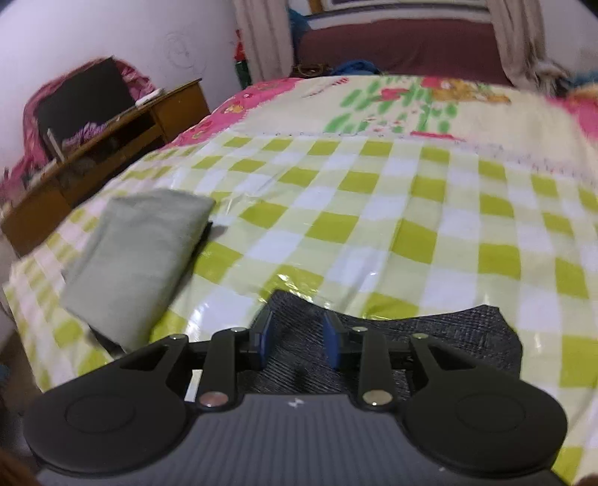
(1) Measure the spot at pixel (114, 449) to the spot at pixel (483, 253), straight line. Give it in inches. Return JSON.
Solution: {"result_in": 13.5}
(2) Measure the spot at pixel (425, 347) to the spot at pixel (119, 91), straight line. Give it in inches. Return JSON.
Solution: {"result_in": 75.1}
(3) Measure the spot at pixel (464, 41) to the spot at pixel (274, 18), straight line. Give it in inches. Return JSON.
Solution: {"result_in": 56.9}
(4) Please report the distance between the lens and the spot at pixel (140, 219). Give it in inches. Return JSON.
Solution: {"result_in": 13.4}
